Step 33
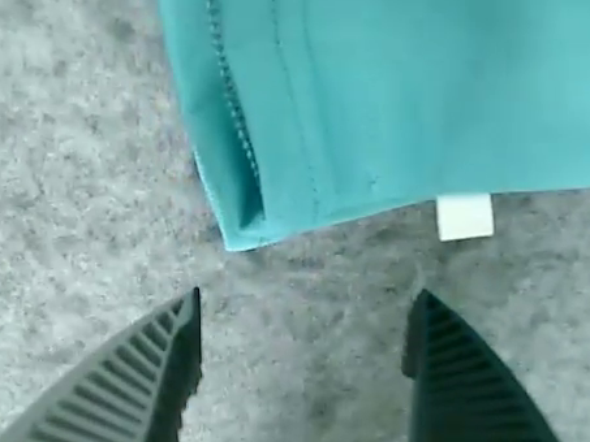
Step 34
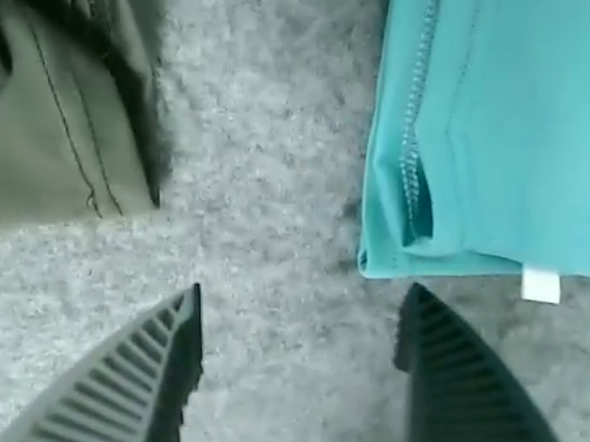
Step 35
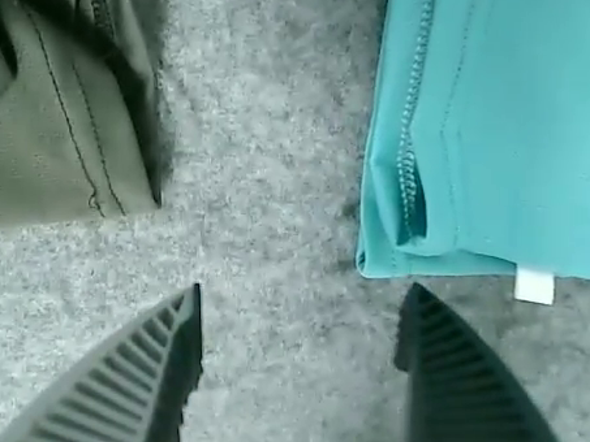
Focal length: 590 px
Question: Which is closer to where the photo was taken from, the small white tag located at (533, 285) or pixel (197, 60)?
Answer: Pixel (197, 60).

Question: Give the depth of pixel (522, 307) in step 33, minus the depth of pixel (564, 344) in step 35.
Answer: -0.049m.

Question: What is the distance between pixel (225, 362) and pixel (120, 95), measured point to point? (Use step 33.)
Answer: 0.094m.

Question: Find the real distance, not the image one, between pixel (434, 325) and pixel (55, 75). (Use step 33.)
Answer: 0.094m.

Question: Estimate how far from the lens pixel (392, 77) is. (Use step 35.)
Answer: 0.173m.

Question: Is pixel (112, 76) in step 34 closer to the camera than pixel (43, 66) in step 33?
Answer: No.

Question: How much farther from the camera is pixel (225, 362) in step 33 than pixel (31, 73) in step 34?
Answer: 0.045m.

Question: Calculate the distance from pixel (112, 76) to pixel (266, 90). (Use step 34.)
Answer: 0.045m.

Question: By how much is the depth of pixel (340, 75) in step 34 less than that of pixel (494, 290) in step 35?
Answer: 0.048m.

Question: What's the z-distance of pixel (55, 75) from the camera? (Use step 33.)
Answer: 0.124m.

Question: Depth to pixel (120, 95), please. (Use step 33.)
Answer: 0.128m.

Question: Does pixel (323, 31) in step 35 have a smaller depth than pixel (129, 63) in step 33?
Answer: No.

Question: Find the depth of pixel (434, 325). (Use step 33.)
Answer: 0.116m.

